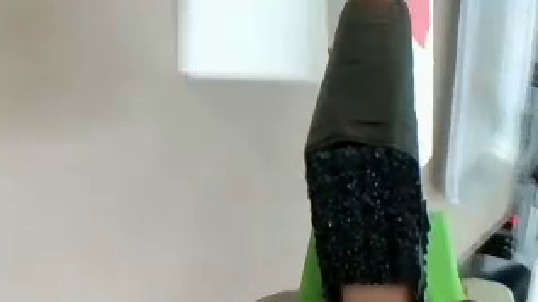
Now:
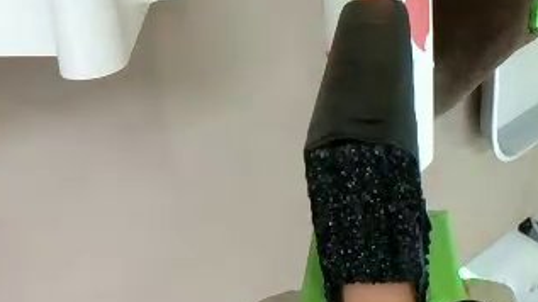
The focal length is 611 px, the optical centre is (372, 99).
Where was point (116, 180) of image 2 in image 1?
[258, 180]
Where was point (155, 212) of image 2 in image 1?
[272, 209]
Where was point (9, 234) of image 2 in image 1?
[195, 212]
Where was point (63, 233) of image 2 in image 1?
[224, 216]
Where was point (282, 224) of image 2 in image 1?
hidden
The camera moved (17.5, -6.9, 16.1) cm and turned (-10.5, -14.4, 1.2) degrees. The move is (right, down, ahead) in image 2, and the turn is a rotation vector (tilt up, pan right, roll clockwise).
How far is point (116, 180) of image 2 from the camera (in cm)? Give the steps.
In image 1: (258, 180)
Lens distortion: too large to triangulate
Depth by eye ≈ 32.2 cm
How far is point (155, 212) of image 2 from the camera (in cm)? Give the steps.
In image 1: (272, 209)
Lens distortion: too large to triangulate
Depth by eye ≈ 34.6 cm
